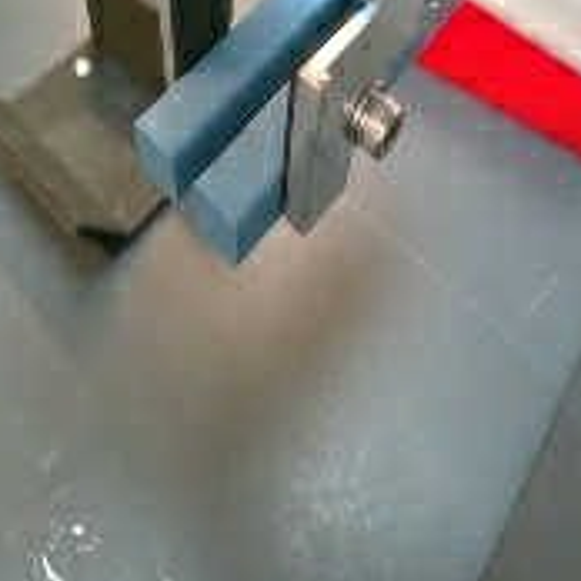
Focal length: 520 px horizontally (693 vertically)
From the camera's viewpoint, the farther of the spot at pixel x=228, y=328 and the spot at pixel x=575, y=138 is the spot at pixel x=575, y=138.
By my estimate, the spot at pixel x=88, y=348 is 25.5 centimetres from the camera.
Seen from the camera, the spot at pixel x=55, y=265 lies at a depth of 27.3 centimetres.
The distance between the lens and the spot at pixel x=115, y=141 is 30.4 centimetres.
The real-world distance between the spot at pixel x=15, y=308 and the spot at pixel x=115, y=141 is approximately 9.5 centimetres.
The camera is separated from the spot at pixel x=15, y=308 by 26.0 centimetres.
